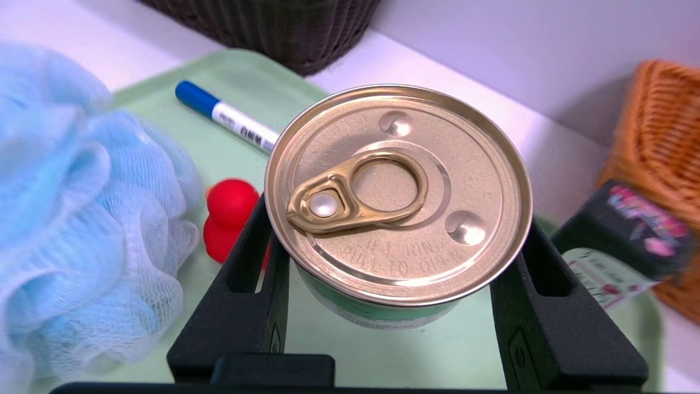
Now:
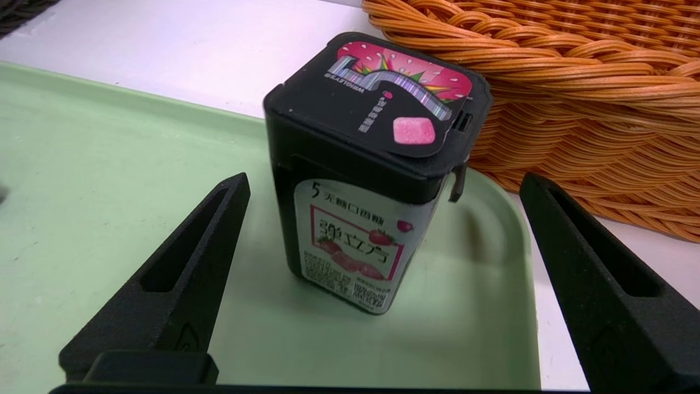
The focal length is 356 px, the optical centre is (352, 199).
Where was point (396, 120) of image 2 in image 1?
[646, 239]
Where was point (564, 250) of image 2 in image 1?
on the gripper
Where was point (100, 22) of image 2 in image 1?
[370, 77]
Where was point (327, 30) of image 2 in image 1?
[521, 128]
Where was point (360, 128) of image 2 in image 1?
[630, 237]
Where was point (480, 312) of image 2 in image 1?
hidden
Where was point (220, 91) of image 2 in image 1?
hidden
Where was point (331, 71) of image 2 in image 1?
[613, 200]
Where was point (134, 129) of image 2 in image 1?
hidden
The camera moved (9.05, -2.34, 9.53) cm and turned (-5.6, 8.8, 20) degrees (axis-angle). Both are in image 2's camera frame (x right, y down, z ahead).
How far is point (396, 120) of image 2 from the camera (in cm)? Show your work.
In image 1: (646, 239)
Lens distortion: small
With the camera's turn undone = (646, 239) rotated by (5.6, -8.8, -20) degrees = (557, 118)
Disparity in x = 557 - 396 = 161 px
Pixels from centre = 557 - 352 = 205 px
Depth = (focal length * move right - pixels from centre * move ahead) / disparity = (356 * 9.05 - 205 * 9.53) / 161 = (3221.8 - 1953.65) / 161 = 1268.15 / 161 = 7.9 cm
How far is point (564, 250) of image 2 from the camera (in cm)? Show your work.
In image 1: it moves with the camera, so can't triangulate
Estimated depth: about 9.2 cm
